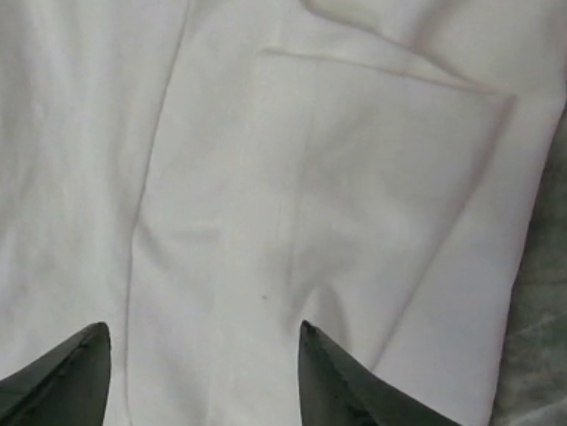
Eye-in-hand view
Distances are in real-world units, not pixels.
1. Please estimate how far the point at <495, 183> lies from the point at <492, 34>. Use a full sentence.
The actual distance between the point at <495, 183> and the point at <492, 34> is close to 0.046 m.
2. Next, the distance between the point at <480, 108> and the point at <430, 304>. Use a full sentence.
The 3D distance between the point at <480, 108> and the point at <430, 304> comes to 0.069 m.
3. If I'm looking through this camera, how far away is the point at <492, 34>? Use a full sentence.
Looking through the camera, the point at <492, 34> is about 0.191 m away.
